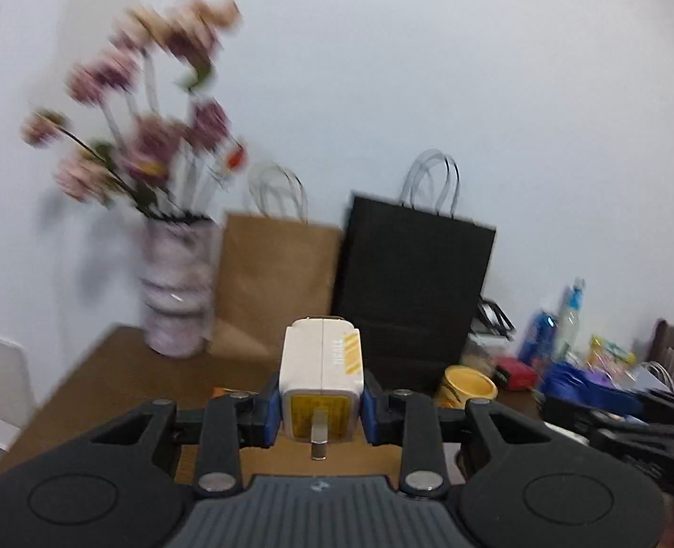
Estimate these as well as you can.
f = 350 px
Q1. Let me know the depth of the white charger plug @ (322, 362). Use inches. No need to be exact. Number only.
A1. 5

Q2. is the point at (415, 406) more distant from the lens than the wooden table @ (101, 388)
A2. no

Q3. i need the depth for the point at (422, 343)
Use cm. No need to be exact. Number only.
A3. 62

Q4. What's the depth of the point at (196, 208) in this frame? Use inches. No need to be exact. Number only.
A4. 24

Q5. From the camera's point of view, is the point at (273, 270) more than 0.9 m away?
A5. no

